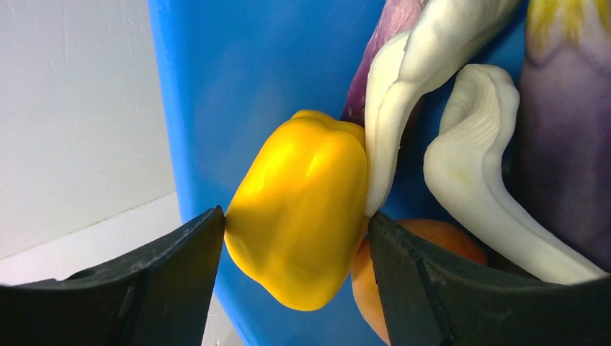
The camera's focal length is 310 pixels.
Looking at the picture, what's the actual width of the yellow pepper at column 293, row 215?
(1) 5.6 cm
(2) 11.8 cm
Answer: (1) 5.6 cm
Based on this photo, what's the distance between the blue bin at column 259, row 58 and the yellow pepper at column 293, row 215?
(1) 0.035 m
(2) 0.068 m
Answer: (2) 0.068 m
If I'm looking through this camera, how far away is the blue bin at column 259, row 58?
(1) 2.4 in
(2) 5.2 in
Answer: (2) 5.2 in
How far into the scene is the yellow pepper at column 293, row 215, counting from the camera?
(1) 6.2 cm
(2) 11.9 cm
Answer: (2) 11.9 cm
